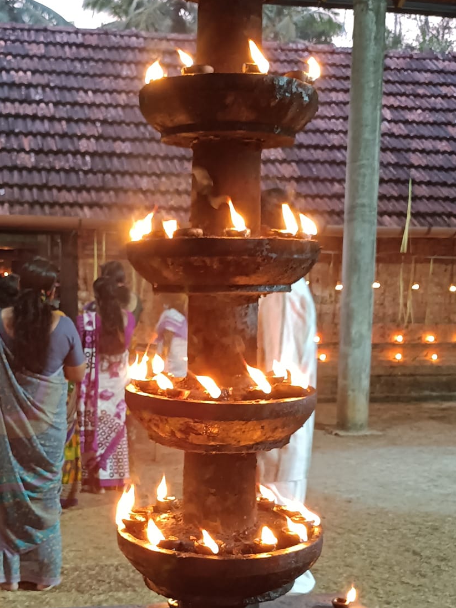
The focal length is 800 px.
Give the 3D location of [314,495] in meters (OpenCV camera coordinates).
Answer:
(0.76, 1.67, 6.90)

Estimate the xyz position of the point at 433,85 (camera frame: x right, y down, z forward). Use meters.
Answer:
(3.36, -3.56, 14.14)

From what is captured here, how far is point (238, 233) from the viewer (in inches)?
91.5

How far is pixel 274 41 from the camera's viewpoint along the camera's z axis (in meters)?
13.5

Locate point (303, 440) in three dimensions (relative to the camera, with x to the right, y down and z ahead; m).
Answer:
(0.43, 0.78, 4.51)

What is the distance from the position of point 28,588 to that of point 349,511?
2964 mm

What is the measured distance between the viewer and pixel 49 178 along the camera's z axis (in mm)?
10531

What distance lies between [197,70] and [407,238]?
972 centimetres

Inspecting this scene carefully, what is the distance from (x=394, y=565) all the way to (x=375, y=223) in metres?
5.01

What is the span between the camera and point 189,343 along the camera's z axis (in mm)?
2545

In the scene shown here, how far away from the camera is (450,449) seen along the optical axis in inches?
352

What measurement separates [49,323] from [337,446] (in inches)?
211

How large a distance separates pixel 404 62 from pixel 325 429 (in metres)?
7.53

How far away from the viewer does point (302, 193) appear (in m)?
11.6

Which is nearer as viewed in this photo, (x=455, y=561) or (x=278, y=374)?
(x=278, y=374)

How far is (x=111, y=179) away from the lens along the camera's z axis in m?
10.9

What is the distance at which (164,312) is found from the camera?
21.7ft

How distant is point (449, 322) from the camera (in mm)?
12689

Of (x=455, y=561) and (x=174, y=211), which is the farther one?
(x=174, y=211)

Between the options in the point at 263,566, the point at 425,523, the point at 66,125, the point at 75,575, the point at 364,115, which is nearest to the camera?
the point at 263,566

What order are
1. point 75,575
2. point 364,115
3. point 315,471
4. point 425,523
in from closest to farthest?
point 75,575, point 425,523, point 315,471, point 364,115

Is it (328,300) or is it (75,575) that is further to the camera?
(328,300)

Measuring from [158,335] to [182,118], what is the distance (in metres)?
4.21
